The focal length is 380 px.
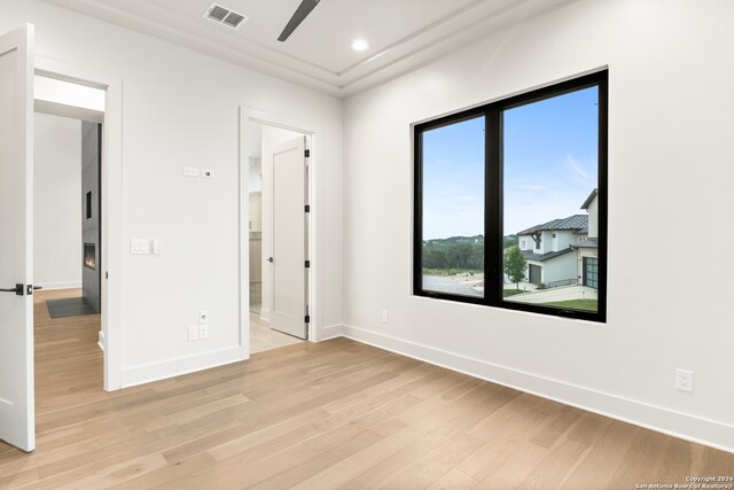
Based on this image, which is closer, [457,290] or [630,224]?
[630,224]

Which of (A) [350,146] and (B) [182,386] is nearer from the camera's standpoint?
(B) [182,386]

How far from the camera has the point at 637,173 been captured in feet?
7.99

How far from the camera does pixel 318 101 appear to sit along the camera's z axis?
4379 mm

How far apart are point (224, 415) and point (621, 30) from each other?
3678 mm

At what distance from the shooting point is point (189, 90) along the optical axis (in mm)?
3385

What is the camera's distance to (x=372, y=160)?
14.0 feet

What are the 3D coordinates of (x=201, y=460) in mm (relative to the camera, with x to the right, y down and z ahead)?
(-891, 1159, 2039)

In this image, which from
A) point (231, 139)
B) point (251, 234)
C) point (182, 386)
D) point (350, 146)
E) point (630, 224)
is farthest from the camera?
point (251, 234)

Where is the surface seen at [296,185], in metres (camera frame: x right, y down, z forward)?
(-0.86, -0.72, 4.61)

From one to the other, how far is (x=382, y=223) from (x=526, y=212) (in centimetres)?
152

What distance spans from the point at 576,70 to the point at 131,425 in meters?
3.84

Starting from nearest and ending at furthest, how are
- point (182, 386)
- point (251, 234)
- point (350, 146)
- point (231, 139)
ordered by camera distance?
1. point (182, 386)
2. point (231, 139)
3. point (350, 146)
4. point (251, 234)

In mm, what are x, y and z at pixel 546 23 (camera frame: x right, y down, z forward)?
(1343, -1656, 2838)

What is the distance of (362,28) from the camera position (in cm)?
321

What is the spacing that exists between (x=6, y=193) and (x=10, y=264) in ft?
1.34

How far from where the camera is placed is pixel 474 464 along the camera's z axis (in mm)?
2020

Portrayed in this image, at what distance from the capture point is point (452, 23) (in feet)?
10.0

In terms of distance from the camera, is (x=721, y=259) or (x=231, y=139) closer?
(x=721, y=259)

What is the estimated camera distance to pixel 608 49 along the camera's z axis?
255 centimetres

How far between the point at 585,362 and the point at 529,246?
3.19ft

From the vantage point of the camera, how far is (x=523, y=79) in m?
2.97

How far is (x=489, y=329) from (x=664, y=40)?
230cm
